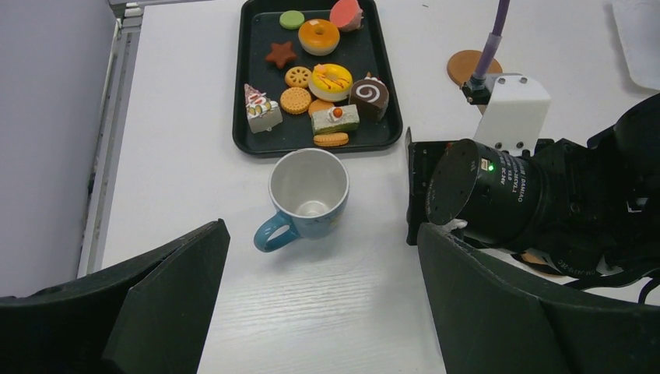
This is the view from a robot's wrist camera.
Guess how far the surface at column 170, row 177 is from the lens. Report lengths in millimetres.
Roughly 460 millimetres.

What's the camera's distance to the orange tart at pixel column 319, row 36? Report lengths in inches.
Close to 21.7 inches.

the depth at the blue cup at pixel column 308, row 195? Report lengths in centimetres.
The camera is 42.1 centimetres from the blue cup at pixel column 308, row 195.

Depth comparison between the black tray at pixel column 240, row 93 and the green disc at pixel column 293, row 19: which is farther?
The green disc is the farther one.

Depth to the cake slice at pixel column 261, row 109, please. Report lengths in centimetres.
Its depth is about 46.3 centimetres.

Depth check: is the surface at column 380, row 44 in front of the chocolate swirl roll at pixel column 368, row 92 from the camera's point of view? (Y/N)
N

